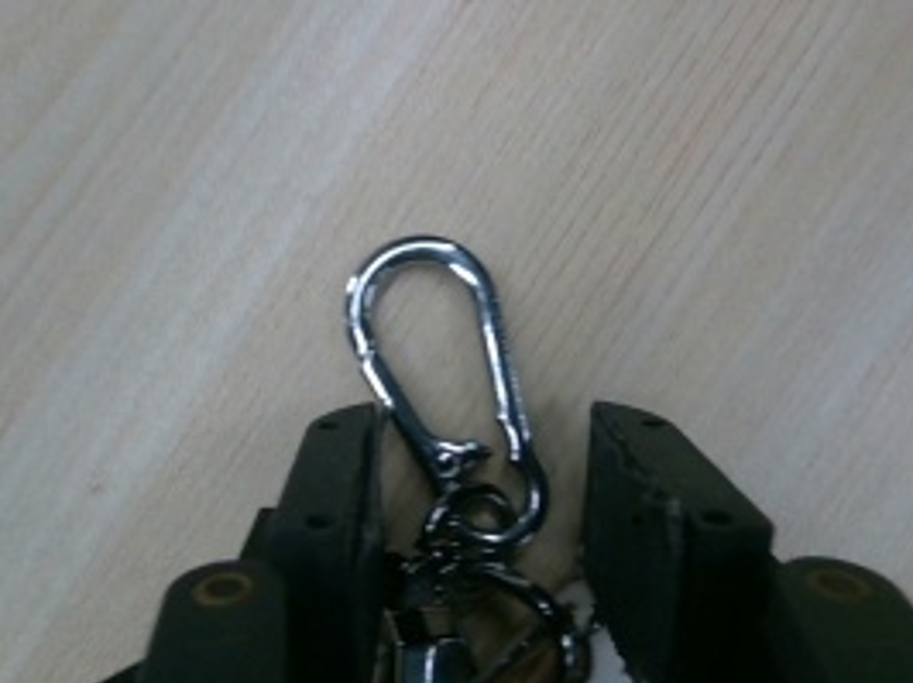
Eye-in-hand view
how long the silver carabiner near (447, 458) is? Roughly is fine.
46 mm

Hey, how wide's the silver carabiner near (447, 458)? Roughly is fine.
19 mm

